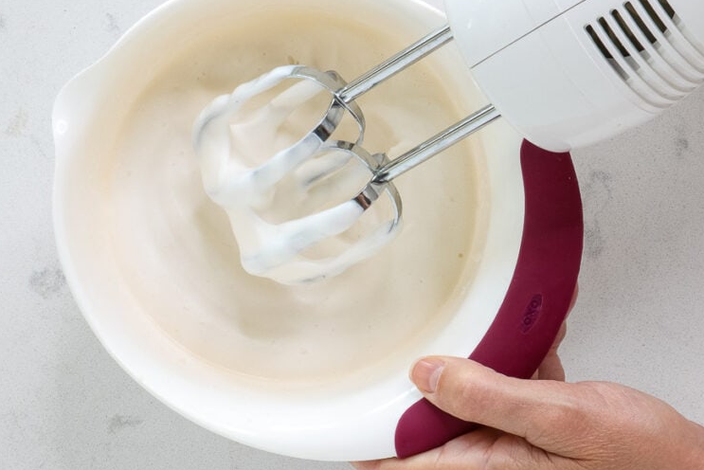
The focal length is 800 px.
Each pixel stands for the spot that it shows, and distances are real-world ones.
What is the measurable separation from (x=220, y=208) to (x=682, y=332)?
43cm

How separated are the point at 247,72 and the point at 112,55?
13 cm

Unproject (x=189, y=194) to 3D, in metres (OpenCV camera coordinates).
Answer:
(-0.14, -0.03, 0.68)

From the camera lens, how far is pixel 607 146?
0.70 metres

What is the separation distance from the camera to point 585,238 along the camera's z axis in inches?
28.4

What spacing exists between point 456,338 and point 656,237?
0.73ft

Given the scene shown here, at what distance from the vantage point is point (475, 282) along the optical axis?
0.64 metres

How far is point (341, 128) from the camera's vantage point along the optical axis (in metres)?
0.68

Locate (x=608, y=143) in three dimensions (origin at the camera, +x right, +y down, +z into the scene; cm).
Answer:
(23, -8, 70)

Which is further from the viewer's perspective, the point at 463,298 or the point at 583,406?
the point at 463,298

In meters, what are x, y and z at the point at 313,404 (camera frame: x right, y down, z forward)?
(-0.03, 0.13, 0.64)

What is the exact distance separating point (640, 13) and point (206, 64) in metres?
0.38

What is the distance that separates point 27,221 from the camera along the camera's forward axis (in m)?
0.70

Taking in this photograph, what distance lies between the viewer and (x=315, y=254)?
2.19ft

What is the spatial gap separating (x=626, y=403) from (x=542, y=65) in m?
0.26

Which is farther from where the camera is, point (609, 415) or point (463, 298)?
point (463, 298)

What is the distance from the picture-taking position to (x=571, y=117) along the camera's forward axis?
0.46 metres

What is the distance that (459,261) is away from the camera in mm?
677

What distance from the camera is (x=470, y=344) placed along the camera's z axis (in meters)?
0.62

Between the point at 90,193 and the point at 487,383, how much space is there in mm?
336

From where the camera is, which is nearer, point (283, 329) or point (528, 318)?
point (528, 318)
